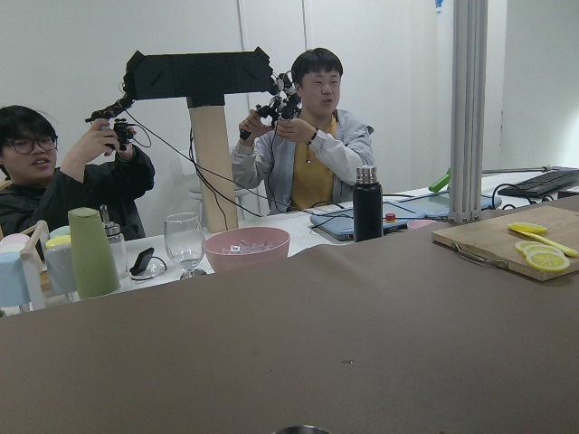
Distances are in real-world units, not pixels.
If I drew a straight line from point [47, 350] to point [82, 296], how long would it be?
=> Roughly 19.7 cm
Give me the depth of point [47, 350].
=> Roughly 54.2 cm
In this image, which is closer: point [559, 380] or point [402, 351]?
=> Point [559, 380]
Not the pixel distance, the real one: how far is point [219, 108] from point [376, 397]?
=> Roughly 105.0 cm
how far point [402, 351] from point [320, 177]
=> Roughly 128.3 cm
